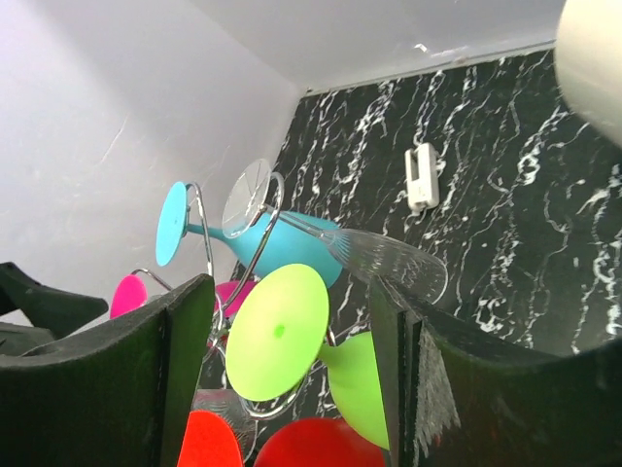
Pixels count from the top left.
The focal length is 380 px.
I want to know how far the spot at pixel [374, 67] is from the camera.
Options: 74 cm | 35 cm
74 cm
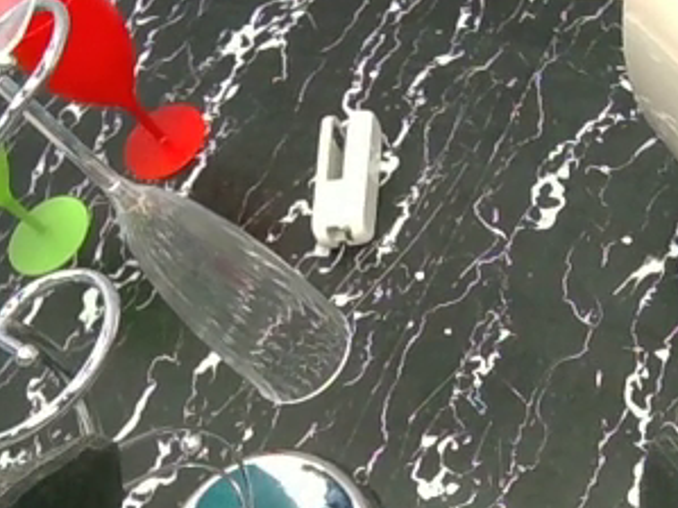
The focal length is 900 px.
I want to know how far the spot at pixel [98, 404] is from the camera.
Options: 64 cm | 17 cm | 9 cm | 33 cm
64 cm
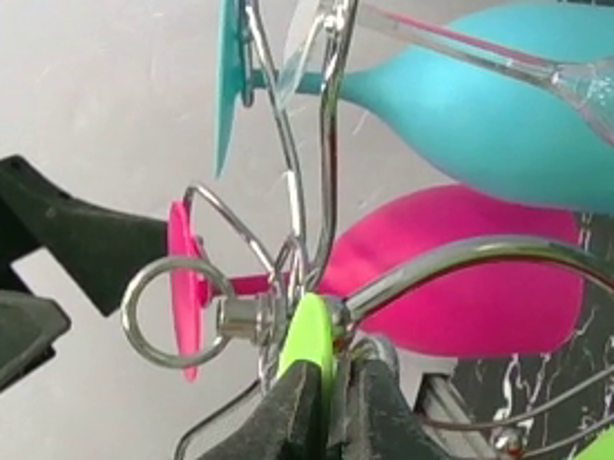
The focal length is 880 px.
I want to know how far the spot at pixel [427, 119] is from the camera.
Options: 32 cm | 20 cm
32 cm
